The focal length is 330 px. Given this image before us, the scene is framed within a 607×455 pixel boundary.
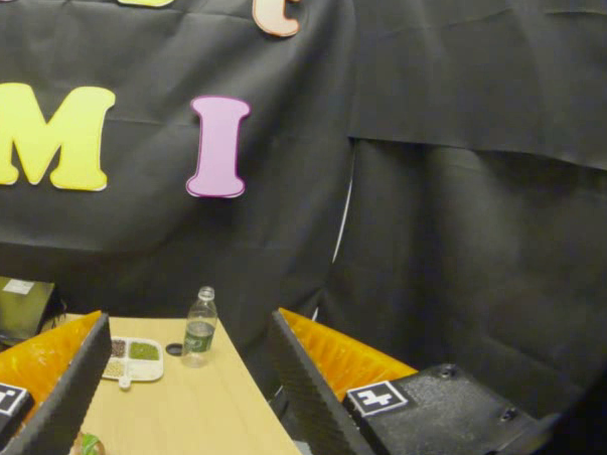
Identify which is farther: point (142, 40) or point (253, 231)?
point (253, 231)

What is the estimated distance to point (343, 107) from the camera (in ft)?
2.939

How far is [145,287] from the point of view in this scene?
72.9 centimetres

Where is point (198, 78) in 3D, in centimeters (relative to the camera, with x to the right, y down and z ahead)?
(-23.1, -41.0, 67.2)

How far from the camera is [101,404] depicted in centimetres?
40.2

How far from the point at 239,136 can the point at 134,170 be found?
0.274 m

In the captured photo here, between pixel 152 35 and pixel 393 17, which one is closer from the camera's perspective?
pixel 152 35

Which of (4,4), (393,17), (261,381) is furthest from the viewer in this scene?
(261,381)

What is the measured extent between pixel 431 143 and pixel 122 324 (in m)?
0.876

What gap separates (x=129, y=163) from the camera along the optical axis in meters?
0.637

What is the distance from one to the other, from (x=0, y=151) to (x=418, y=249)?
1023 millimetres

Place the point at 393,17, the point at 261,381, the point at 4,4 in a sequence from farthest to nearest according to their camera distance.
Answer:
1. the point at 261,381
2. the point at 393,17
3. the point at 4,4

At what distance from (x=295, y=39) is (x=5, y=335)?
3.309 feet

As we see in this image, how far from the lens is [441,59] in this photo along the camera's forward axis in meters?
0.653

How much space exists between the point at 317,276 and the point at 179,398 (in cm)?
59.9

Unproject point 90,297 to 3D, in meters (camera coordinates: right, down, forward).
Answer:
(-0.507, 0.218, 0.657)

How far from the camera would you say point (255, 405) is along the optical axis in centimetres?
52.6

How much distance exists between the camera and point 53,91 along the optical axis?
19.45 inches

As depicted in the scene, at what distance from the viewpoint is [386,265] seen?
839mm

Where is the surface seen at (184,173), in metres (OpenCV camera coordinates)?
(-0.276, -0.143, 0.710)

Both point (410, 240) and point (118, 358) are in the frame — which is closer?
point (118, 358)

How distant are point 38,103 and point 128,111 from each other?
0.725 ft

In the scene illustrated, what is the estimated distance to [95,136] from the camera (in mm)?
579
